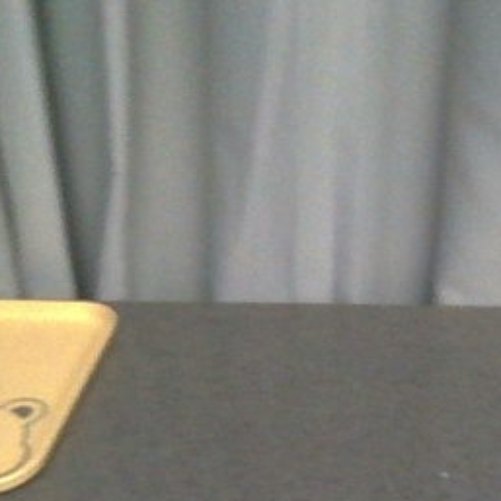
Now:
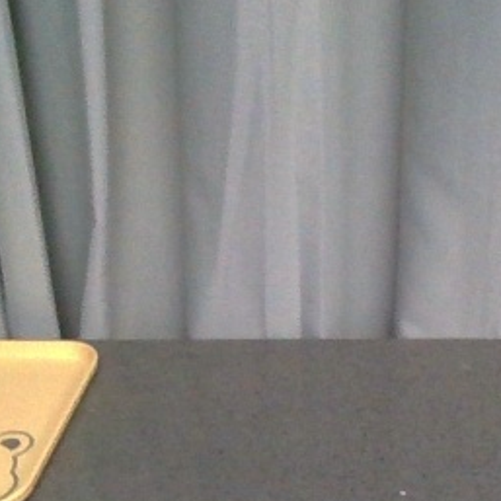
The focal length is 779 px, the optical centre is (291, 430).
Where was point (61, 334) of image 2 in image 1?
[77, 292]
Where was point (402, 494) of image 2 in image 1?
[443, 475]
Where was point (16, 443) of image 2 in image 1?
[29, 411]
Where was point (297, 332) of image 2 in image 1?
[329, 296]
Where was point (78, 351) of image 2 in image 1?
[95, 313]
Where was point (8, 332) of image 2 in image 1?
[21, 289]
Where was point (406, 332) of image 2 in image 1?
[446, 298]
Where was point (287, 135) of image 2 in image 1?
[325, 80]
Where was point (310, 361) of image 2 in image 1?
[343, 328]
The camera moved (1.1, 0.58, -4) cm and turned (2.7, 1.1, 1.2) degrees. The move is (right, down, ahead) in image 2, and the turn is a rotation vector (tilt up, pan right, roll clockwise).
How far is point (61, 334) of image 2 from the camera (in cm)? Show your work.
In image 1: (77, 292)
Lens distortion: small
Corrected for the turn = (77, 292) rotated by (-2.7, -1.1, -1.2) degrees = (60, 334)
Shift in x = 60 - 61 = -1 px, too small to triangulate
Depth ≈ 71.3 cm
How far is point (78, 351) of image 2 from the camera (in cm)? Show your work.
In image 1: (95, 313)
Lens distortion: small
Corrected for the turn = (95, 313) rotated by (-2.7, -1.1, -1.2) degrees = (78, 354)
Shift in y = 354 - 351 = 3 px, too small to triangulate
Depth ≈ 66.1 cm
